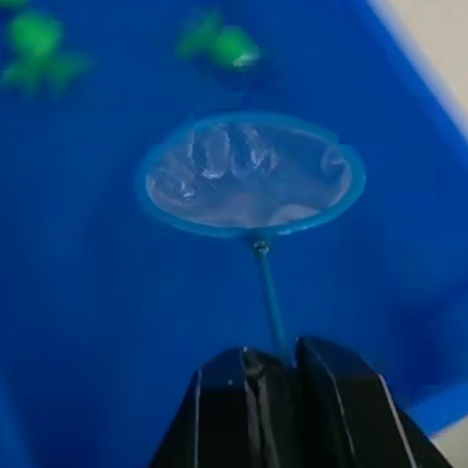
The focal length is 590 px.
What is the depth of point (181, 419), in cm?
7.0
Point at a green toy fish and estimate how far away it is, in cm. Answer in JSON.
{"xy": [36, 33], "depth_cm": 22.6}
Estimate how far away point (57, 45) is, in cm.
23.2
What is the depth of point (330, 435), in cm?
6.6
